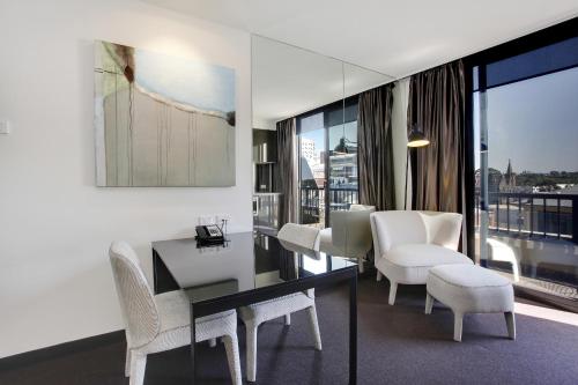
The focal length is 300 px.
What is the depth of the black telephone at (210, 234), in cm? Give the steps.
Edge pixels: (195, 237), (224, 237)
True span across the line of sight: about 22.7 cm
Apparent span = 224 - 195 = 29 px
Distance = focal length * true span / apparent span = 300 * 22.7 / 29 = 234.8 cm
